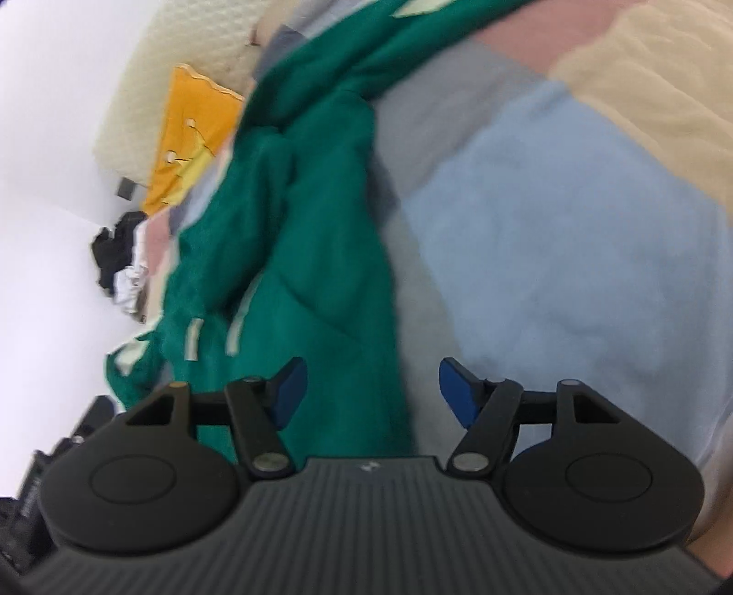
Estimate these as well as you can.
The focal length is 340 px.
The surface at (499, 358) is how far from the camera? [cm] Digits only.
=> 16.5
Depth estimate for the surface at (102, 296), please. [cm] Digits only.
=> 121.4
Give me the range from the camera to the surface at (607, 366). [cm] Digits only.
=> 12.3
